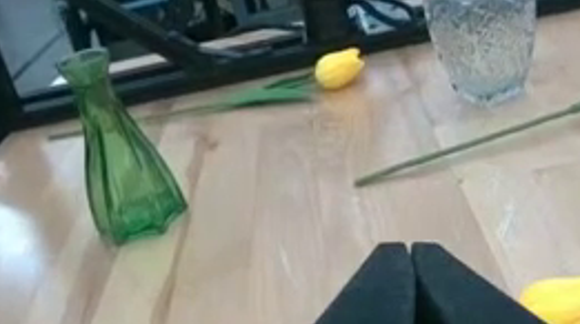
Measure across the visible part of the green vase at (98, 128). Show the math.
Real span ≈ 13.1 cm
Opposite edges: (65, 61), (151, 234)
Apparent span = sqrt((151 - 65)^2 + (234 - 61)^2) = 193 px
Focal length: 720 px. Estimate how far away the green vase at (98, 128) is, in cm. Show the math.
Depth = focal length * real span / apparent span = 720 * 13.1 / 193 = 48.9 cm
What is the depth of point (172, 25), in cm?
285.8
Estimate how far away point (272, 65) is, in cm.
75.7
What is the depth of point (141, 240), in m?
0.496
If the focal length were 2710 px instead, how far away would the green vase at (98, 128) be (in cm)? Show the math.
Depth = focal length * real span / apparent span = 2710 * 13.1 / 193 = 183.9 cm
